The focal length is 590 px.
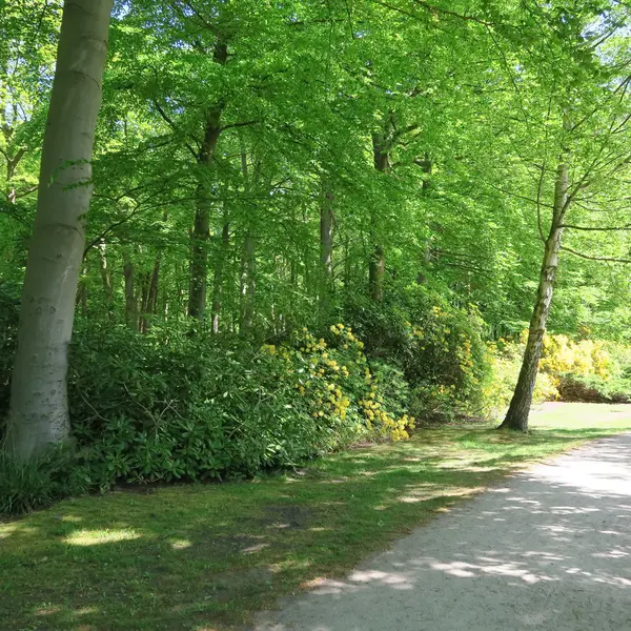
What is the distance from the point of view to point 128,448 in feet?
20.6

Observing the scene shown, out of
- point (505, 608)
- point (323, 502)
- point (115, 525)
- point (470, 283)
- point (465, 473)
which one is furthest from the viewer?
point (470, 283)

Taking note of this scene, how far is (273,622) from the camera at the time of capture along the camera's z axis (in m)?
3.25

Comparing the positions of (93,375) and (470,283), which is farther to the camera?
(470,283)

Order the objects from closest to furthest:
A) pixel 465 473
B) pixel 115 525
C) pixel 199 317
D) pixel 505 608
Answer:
pixel 505 608
pixel 115 525
pixel 465 473
pixel 199 317

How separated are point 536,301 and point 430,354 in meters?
2.51

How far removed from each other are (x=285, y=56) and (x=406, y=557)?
649 cm

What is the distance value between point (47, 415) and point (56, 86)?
3.09 m

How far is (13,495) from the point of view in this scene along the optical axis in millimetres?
5086

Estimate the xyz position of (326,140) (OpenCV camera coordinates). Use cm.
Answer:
(16, -253, 851)

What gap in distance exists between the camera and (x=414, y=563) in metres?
4.20

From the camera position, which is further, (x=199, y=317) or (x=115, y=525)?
(x=199, y=317)

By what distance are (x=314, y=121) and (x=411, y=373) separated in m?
6.52

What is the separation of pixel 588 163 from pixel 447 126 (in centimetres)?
270

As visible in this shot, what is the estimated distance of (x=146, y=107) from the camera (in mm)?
8891

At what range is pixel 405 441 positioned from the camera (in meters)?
10.5

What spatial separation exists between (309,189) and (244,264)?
1.61 metres

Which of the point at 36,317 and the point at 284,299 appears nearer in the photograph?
the point at 36,317

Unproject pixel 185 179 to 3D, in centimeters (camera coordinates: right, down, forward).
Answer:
(-144, -151, 653)

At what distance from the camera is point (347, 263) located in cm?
1413

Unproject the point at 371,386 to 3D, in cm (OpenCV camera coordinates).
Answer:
(103, 130, 1077)

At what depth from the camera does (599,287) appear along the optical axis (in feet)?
71.3

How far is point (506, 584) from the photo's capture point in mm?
3844
